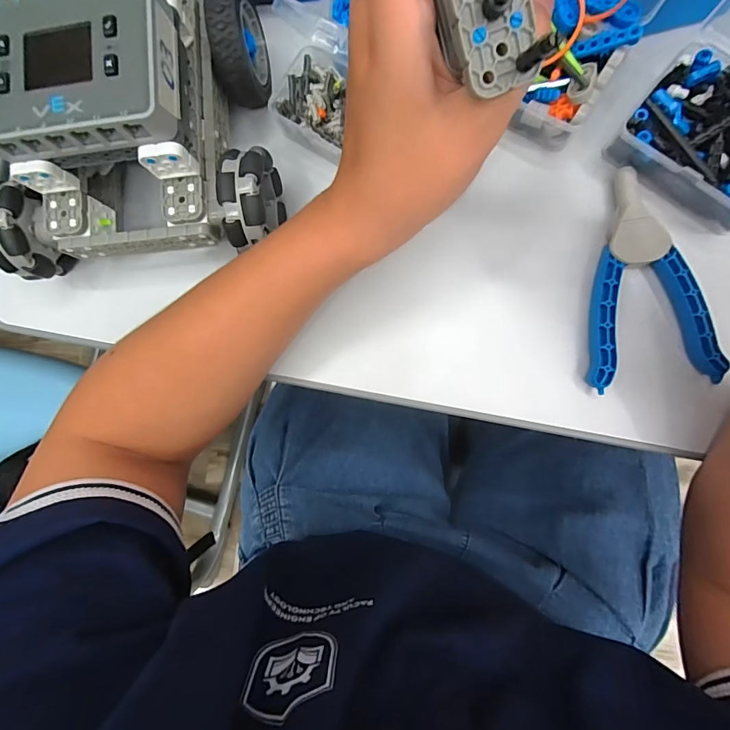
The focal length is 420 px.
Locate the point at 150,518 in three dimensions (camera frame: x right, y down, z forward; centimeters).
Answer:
(-11.3, 8.1, 21.5)

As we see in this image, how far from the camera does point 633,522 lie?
16.08 inches

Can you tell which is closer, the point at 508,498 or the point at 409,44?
the point at 409,44

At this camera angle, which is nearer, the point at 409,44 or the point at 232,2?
the point at 409,44

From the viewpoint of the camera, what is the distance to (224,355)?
217 millimetres

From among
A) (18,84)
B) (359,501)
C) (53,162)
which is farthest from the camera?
(359,501)

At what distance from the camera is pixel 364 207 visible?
0.587ft

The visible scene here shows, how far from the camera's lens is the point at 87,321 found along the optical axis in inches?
11.68

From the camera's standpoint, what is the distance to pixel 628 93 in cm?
27.0

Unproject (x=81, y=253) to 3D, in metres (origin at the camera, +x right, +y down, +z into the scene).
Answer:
(-0.182, -0.071, 0.257)

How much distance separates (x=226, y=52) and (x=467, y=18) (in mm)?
160

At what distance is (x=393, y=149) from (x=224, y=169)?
0.113 m

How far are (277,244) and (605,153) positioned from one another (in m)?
0.217

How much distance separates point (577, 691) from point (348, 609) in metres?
0.121

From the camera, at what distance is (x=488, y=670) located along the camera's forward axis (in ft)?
0.752

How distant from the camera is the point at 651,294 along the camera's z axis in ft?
0.870

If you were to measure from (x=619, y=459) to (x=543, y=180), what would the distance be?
1.002 feet

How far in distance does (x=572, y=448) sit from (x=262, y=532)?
337 mm

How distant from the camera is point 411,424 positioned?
459 mm

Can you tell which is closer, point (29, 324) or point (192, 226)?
point (192, 226)

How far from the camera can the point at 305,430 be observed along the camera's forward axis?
0.443m

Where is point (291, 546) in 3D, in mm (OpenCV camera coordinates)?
(-54, 131, 303)

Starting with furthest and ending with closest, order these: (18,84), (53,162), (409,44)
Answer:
1. (53,162)
2. (18,84)
3. (409,44)
